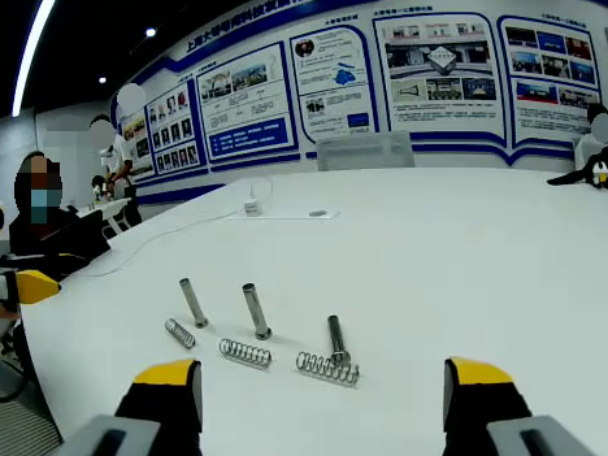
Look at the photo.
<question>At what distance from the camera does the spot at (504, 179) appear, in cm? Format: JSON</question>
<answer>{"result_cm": 67.4}</answer>
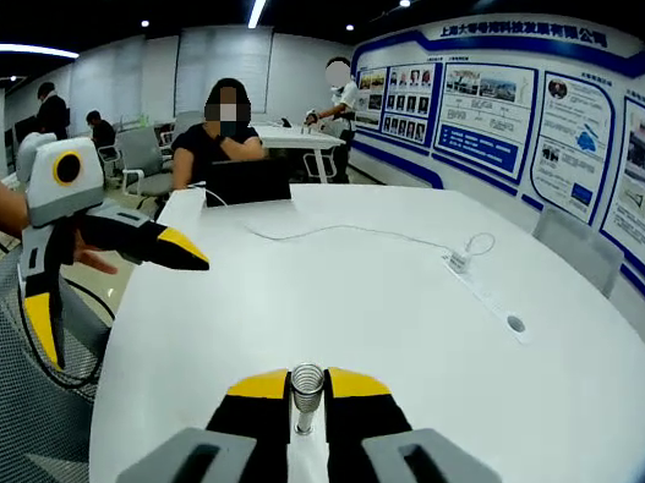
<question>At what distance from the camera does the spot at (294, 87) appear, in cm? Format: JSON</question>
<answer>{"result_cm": 404.6}</answer>
